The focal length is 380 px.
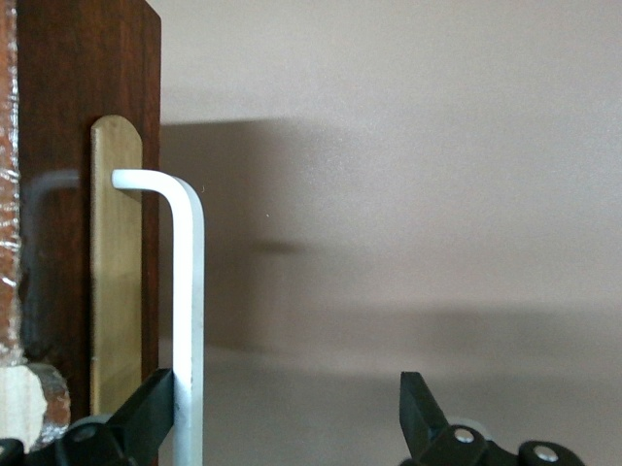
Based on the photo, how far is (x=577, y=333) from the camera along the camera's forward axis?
0.25m

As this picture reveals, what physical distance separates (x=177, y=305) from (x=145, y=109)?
98 millimetres

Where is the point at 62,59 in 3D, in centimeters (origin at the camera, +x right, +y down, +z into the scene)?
(-9.1, -6.4, 13.5)

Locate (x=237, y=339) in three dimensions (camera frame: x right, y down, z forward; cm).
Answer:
(-5.9, 7.9, 29.1)

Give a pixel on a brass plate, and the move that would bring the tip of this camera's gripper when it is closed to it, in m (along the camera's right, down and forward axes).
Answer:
(117,263), offset (-0.070, -0.051, -0.012)

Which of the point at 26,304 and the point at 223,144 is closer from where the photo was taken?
the point at 26,304

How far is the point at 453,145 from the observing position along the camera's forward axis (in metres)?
0.26

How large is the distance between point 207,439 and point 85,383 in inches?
7.51

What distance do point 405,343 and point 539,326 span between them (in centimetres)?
9.0

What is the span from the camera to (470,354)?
261 mm

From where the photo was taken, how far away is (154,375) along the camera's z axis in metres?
0.14

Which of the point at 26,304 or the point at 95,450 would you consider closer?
the point at 95,450

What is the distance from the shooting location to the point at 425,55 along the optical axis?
10.23 inches

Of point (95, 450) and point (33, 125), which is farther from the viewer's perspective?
point (33, 125)

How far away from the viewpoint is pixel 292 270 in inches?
11.09

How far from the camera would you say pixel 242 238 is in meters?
0.29

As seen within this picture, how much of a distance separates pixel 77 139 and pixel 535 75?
0.27 m

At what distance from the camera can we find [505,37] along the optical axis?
250mm
